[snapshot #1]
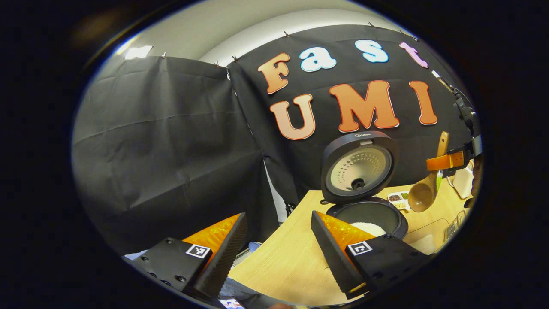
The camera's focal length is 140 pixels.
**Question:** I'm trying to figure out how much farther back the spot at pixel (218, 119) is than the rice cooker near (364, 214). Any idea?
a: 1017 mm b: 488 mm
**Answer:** b: 488 mm

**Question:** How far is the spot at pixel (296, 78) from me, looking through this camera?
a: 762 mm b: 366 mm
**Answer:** a: 762 mm

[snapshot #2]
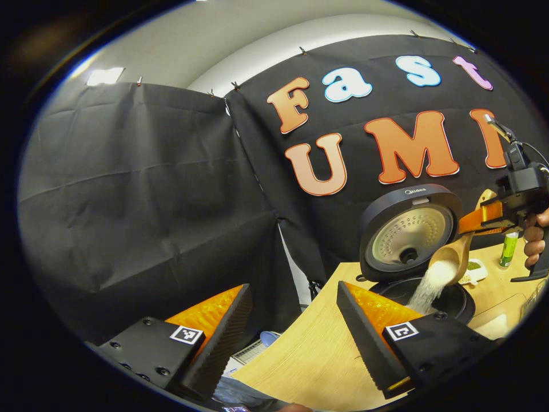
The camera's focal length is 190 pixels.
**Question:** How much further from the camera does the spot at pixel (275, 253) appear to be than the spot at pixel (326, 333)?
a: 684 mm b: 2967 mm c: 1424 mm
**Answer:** a: 684 mm

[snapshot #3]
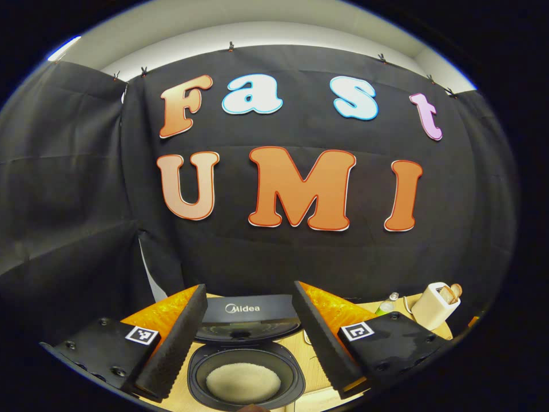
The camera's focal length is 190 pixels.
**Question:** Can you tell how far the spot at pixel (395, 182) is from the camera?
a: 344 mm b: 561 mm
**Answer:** b: 561 mm

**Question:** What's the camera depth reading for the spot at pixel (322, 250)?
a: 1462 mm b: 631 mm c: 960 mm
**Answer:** b: 631 mm

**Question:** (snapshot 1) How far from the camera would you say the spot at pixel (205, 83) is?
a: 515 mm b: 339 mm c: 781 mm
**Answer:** c: 781 mm

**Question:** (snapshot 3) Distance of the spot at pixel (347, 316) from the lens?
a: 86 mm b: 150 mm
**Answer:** a: 86 mm

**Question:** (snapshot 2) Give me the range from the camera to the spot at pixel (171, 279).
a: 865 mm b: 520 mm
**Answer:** b: 520 mm

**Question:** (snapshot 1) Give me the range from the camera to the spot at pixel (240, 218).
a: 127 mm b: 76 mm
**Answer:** a: 127 mm

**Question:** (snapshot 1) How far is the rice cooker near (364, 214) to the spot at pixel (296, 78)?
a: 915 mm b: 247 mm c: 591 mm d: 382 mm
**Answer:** a: 915 mm

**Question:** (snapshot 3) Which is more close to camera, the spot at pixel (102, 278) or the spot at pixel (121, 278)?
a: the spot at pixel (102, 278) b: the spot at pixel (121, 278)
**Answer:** a: the spot at pixel (102, 278)

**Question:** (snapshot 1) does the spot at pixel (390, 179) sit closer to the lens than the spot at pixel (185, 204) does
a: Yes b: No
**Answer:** a: Yes

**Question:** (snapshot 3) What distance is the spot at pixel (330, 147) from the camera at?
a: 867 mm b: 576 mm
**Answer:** b: 576 mm

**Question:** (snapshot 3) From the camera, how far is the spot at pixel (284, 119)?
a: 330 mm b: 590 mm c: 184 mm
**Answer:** b: 590 mm

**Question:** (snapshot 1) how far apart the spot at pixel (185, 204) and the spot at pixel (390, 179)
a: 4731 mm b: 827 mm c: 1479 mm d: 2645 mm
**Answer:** b: 827 mm

